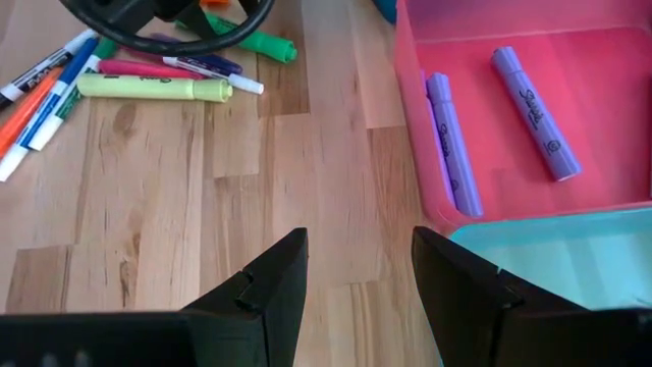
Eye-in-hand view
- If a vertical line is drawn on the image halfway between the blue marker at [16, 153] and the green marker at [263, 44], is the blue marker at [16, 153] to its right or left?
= left
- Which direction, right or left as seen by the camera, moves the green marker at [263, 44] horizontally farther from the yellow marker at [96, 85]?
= right
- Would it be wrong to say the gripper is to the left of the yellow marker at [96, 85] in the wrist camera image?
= yes
